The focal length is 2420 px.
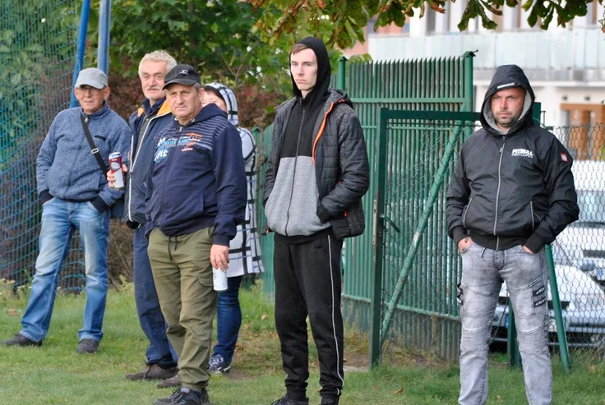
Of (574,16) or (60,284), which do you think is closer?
(574,16)

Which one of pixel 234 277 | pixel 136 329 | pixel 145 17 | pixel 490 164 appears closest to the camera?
pixel 490 164

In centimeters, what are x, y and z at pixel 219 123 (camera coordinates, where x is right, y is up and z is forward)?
(-49, 46, 1417)

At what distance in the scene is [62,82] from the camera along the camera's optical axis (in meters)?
22.8

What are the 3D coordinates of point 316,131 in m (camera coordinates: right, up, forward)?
(0.08, 0.40, 13.37)

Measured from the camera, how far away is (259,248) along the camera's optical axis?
56.6 ft

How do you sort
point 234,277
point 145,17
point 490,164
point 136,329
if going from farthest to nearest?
point 145,17 → point 136,329 → point 234,277 → point 490,164

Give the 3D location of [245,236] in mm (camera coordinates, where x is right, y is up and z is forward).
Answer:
(-392, -231, 16589)

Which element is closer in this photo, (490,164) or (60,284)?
(490,164)

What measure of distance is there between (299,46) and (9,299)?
10.6 meters

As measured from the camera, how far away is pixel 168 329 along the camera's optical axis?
578 inches

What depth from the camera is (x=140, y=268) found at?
51.8 feet

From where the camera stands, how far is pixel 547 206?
12397 millimetres

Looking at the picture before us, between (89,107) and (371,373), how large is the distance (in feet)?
10.2

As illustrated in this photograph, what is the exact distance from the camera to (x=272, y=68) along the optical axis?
101 feet

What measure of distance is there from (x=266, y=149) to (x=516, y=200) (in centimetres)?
1257

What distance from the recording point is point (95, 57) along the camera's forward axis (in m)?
27.3

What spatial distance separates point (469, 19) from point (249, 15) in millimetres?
11757

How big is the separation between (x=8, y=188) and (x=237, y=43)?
21.0ft

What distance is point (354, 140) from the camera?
43.4 feet

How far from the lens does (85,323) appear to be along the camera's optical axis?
18.2m

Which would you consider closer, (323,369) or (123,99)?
(323,369)

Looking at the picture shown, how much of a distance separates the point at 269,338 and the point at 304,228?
21.3 feet
